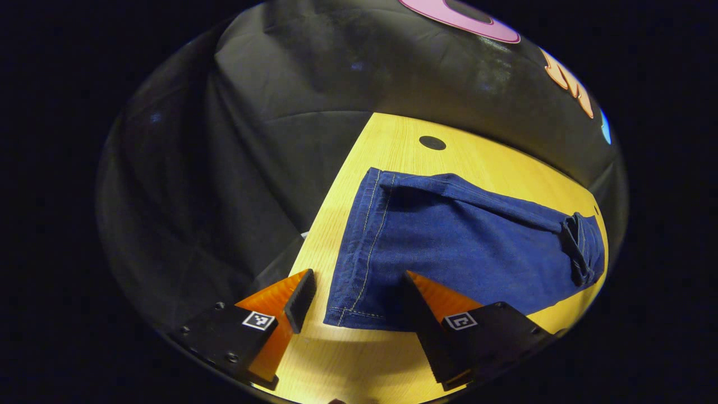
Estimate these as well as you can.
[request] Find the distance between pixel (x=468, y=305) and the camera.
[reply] About 7.6 cm
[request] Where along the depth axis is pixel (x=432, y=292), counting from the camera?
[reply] About 9.8 cm
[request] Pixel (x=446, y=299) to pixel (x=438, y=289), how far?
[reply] About 1.3 cm
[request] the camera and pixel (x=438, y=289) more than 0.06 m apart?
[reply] Yes
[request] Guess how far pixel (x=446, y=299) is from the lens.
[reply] About 8.8 cm
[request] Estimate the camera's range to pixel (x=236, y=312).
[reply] About 6.3 cm
